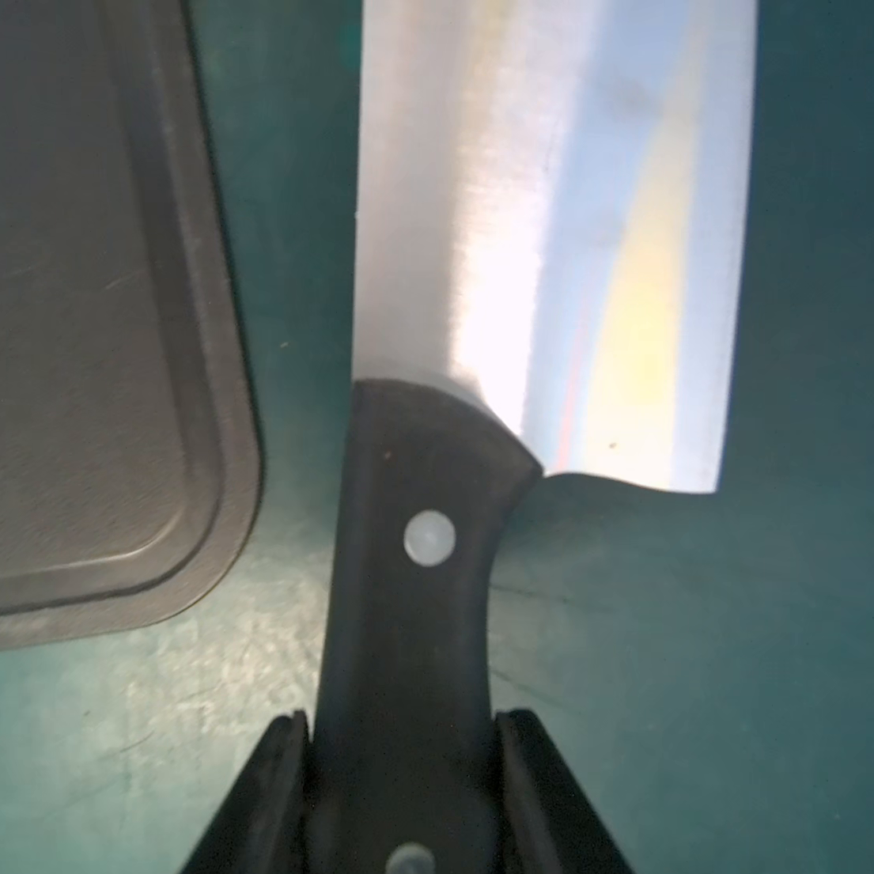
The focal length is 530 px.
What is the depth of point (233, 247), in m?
0.14
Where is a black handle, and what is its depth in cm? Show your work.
Position in the image: (403, 782)
Opposite edges: (321, 662), (487, 677)
Size in the image = sqrt((487 - 321)^2 + (677 - 662)^2) = 167 px
True size: about 2.3 cm
Distance from the camera = focal length * true size / size in the image = 530 * 2.3 / 167 = 7.3 cm
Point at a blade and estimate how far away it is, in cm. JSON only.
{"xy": [556, 120], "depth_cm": 8.5}
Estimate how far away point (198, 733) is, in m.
0.16
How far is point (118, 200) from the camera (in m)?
0.14
